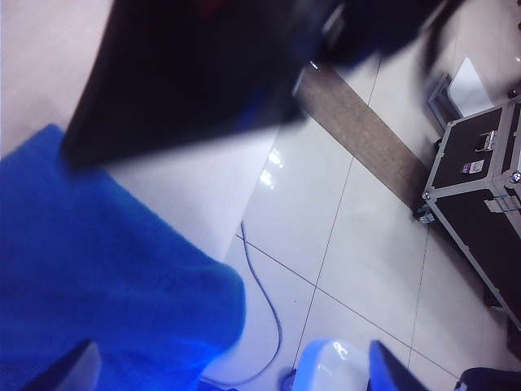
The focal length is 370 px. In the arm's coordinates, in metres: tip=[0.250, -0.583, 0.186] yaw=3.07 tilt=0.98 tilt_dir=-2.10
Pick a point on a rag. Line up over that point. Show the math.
Rag: pixel (105, 276)
Where the gripper would land: (116, 332)
Gap right in the image ≈ -0.010 m
Gap up in the image ≈ 0.026 m
Image right, in the arm's axes = (cos(yaw), sin(yaw)) = (cos(3.07), sin(3.07)) = (-0.997, 0.072)
Image up, in the arm's axes = (-sin(yaw), cos(yaw)) = (-0.072, -0.997)
Move = gap right × image right + gap up × image up = -0.010 × (-0.997, 0.072) + 0.026 × (-0.072, -0.997) = (0.008, -0.027) m
Goal = tip + move = (0.250, -0.583) + (0.008, -0.027) = (0.258, -0.610) m
Distance to move = √(0.008² + (-0.027)²) = 0.028 m
Lined up before moving (within 0.02 m)? 0.028 ≥ 0.02, so no
